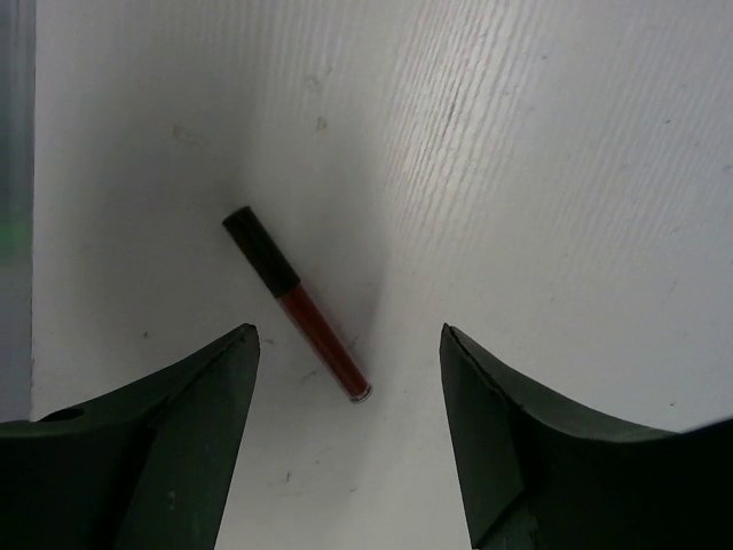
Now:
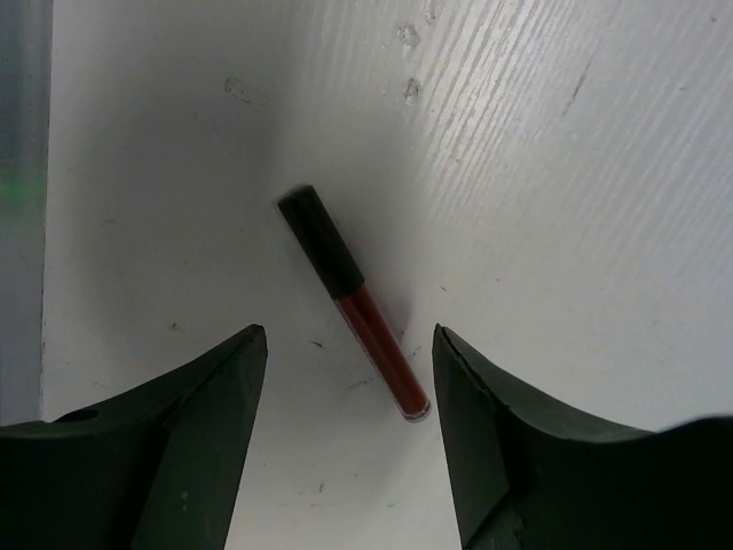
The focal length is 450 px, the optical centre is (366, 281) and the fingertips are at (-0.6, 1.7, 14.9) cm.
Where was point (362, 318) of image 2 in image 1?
[302, 313]
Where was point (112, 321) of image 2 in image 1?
[93, 333]
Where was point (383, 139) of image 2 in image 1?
[303, 165]
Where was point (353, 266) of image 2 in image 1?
[289, 269]
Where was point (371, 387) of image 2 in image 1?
[320, 376]
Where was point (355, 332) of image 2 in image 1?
[298, 327]
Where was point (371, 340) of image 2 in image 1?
[312, 333]
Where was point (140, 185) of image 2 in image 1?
[111, 216]
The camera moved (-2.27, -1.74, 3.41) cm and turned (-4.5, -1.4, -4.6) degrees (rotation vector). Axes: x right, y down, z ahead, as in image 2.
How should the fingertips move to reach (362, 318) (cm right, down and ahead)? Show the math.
Same point in image 1: (302, 313)
Lens distortion: small
Without the rotation = (302, 313) rotated by (4.5, 1.4, 4.6) degrees = (312, 273)
Shift in x = 312 − 362 = -50 px
Pixels from centre = 312 − 366 = -54 px
Depth = (focal length × move right − pixels from centre × move ahead) / shift = (450 × (-2.27) − (-54) × 3.41) / (-50) = (-1021.5 − (-184.14)) / (-50) = -837.36 / (-50) = 16.7 cm
Right of the camera = (x − centre x) × depth / focal length = (362 − 366) × 16.7 / 450 = -0.1 cm
Down from the camera = (y − centre y) × depth / focal length = (318 − 281) × 16.7 / 450 = 1.4 cm
Offset = (right, down, depth) − fingertips = (-0.1, 1.4, 16.7) − (-0.6, 1.7, 14.9) = (0.5, -0.3, 1.8) cm
Between the fingers? maybe
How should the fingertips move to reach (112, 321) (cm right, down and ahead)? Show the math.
Same point in image 1: (93, 333)
Lens distortion: small
Without the rotation = (93, 333) rotated by (4.5, 1.4, 4.6) degrees = (107, 276)
Shift in y = 276 − 321 = -45 px
Pixels from centre = 276 − 281 = -5 px
Depth = (focal length × move down − pixels from centre × move ahead) / shift = (450 × (-1.74) − (-5) × 3.41) / (-45) = (-783 − (-17.05)) / (-45) = -765.95 / (-45) = 17.0 cm
Right of the camera = (x − centre x) × depth / focal length = (112 − 366) × 17.0 / 450 = -9.6 cm
Down from the camera = (y − centre y) × depth / focal length = (321 − 281) × 17.0 / 450 = 1.5 cm
Offset = (right, down, depth) − fingertips = (-9.6, 1.5, 17.0) − (-0.6, 1.7, 14.9) = (-9.0, -0.2, 2.1) cm
Between the fingers? no
